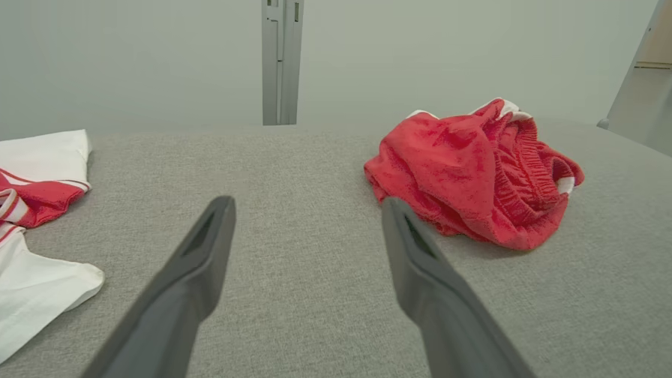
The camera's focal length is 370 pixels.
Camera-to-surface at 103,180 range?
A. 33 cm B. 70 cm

A

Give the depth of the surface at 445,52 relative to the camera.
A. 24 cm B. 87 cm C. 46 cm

B

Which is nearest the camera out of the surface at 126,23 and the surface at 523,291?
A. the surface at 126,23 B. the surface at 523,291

B

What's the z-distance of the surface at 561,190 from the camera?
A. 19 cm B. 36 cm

B

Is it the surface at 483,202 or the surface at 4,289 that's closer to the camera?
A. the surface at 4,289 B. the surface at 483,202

A

